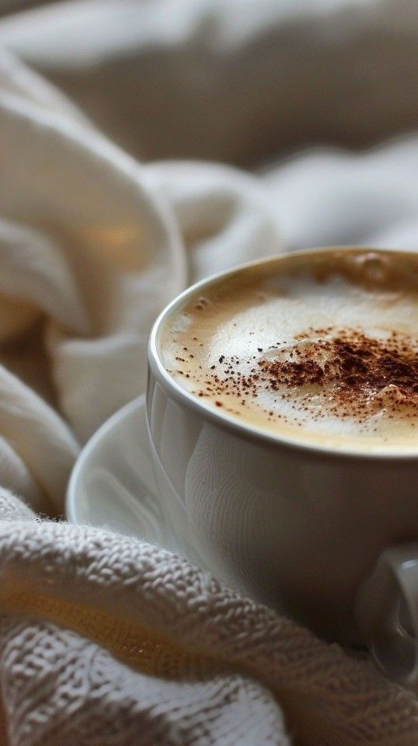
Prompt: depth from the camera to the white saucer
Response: Approximately 0.406 m

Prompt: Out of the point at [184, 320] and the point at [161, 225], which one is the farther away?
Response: The point at [161, 225]

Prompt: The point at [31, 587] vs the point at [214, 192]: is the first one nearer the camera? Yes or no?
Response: Yes

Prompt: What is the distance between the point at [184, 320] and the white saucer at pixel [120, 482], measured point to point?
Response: Approximately 0.056 m

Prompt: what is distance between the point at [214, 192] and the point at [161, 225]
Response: Approximately 0.053 m

